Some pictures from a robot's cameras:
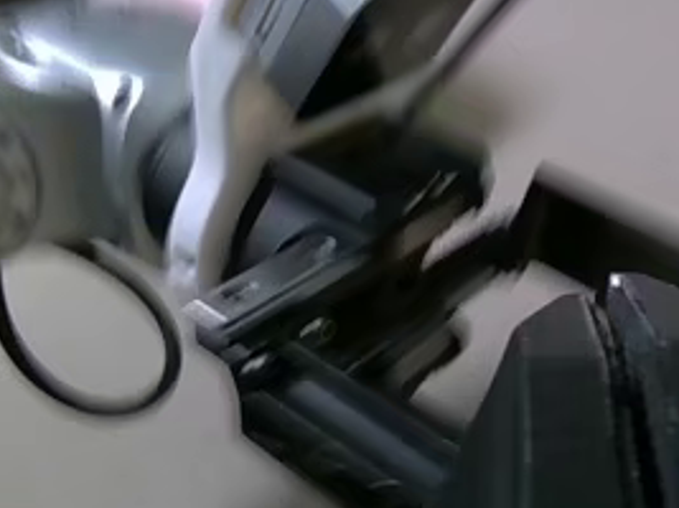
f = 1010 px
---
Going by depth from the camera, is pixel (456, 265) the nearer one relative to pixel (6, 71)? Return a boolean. True
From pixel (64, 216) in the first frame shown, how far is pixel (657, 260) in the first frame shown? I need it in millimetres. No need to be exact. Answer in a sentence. The distance separating pixel (64, 216) in the first frame shown and pixel (657, 260) in the first frame shown is roughly 146 mm.
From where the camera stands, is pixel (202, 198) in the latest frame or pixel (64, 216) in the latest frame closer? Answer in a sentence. Of pixel (202, 198) in the latest frame and pixel (64, 216) in the latest frame, nearest the camera position is pixel (202, 198) in the latest frame.
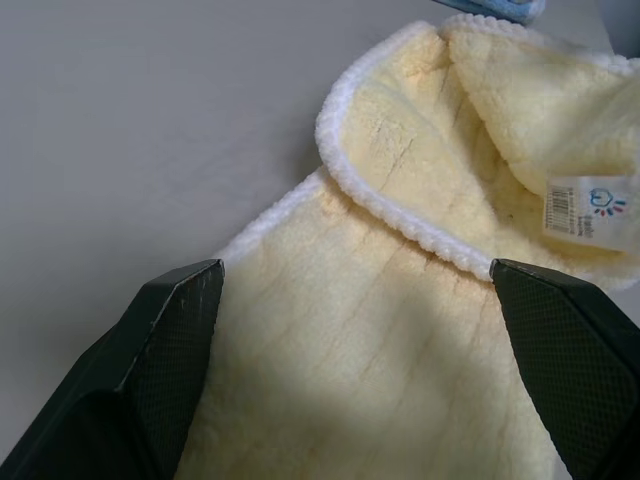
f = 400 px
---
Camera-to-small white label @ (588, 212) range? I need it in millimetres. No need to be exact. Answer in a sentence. Relative to the camera, the small white label @ (588, 212) sits at a depth of 136 mm.
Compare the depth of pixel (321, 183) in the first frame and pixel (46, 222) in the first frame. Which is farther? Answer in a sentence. Looking at pixel (321, 183) in the first frame and pixel (46, 222) in the first frame, the one further back is pixel (46, 222) in the first frame.
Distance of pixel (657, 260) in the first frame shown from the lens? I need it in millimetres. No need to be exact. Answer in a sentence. Pixel (657, 260) in the first frame shown lies at roughly 214 mm from the camera.
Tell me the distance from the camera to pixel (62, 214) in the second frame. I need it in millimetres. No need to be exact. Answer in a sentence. In camera coordinates, pixel (62, 214) in the second frame has a depth of 132 mm.
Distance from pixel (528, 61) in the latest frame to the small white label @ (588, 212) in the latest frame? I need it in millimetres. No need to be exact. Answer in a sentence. A string stretched from the small white label @ (588, 212) in the latest frame to pixel (528, 61) in the latest frame would measure 73 mm.
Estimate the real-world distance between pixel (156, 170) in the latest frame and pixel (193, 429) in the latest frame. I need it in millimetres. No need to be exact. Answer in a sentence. The Euclidean distance from pixel (156, 170) in the latest frame to pixel (193, 429) in the latest frame measures 104 mm.
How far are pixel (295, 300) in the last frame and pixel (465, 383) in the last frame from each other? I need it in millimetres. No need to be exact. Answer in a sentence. The Euclidean distance from pixel (295, 300) in the last frame to pixel (465, 383) in the last frame measures 54 mm.
